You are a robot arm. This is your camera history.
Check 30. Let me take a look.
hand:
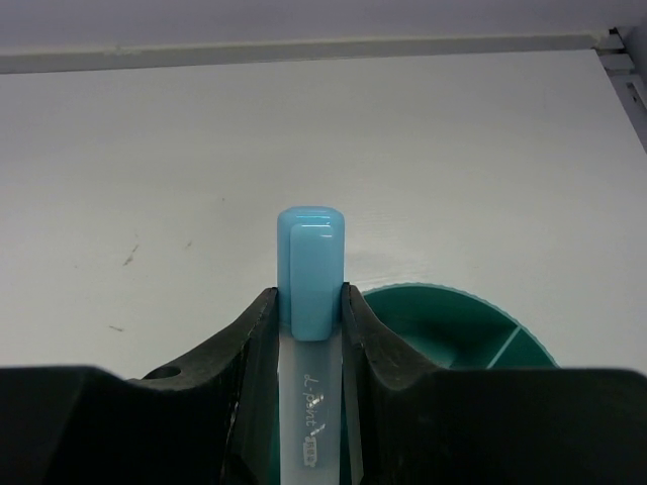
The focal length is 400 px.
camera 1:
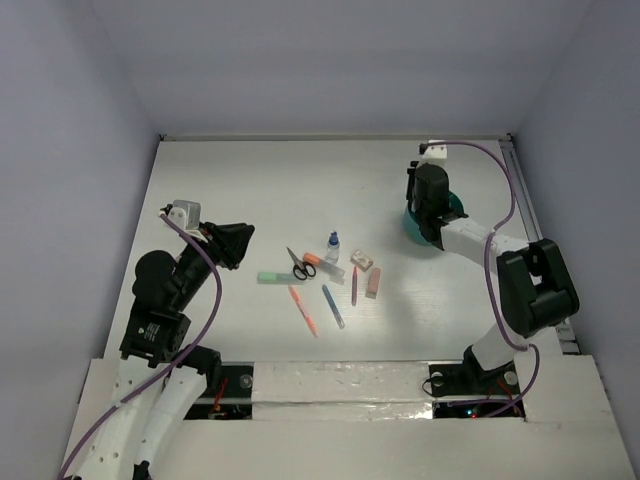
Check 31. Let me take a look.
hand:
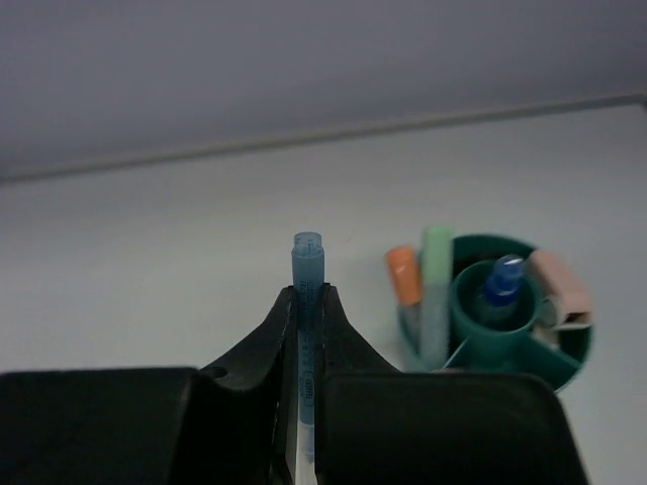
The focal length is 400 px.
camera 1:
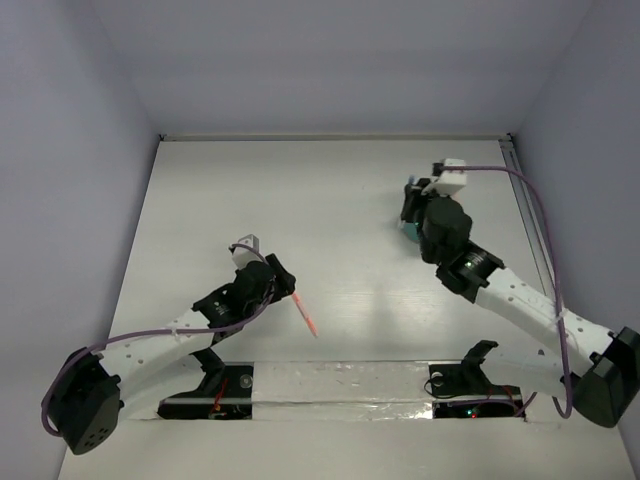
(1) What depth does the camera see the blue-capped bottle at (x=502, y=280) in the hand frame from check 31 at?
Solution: Roughly 27.2 cm.
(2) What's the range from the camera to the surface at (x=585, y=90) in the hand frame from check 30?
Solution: Roughly 38.7 cm.
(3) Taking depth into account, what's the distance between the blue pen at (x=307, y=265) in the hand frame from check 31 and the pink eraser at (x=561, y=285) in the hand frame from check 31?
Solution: Roughly 24.5 cm.
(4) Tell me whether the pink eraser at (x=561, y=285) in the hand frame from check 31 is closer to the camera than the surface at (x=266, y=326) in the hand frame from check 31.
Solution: No.
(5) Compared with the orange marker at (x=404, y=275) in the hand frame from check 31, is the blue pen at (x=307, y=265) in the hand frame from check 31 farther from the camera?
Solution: No.
